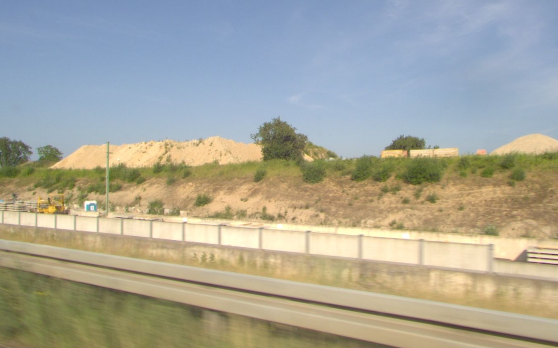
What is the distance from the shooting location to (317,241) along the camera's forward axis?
19168 mm

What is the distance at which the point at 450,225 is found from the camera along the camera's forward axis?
120 ft

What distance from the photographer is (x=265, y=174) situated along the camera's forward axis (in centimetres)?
5722

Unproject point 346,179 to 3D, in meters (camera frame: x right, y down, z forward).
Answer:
(7.76, 0.65, 49.64)

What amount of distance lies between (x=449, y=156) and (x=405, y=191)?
11457 millimetres

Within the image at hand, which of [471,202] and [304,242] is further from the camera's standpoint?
[471,202]

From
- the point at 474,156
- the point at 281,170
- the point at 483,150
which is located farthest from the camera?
the point at 281,170

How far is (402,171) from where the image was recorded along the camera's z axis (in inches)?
1860

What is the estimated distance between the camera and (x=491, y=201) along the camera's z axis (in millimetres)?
38456

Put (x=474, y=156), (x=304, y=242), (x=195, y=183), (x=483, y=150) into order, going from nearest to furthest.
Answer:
(x=304, y=242)
(x=474, y=156)
(x=483, y=150)
(x=195, y=183)

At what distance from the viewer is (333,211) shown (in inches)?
1711

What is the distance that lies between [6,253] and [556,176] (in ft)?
147

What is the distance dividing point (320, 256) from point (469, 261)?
608 cm

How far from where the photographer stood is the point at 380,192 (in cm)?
4461

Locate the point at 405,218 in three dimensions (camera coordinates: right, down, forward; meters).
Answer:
(11.49, 3.87, 39.23)

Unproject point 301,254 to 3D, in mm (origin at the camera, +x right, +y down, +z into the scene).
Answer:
(1017, 3511, 19577)

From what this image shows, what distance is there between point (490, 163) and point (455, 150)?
25.5 ft

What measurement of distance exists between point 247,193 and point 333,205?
524 inches

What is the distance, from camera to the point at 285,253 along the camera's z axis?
20.0m

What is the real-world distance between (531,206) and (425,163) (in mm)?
10878

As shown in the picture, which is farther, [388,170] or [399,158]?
[399,158]

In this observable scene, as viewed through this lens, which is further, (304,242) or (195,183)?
(195,183)

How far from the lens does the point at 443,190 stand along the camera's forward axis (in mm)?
42231
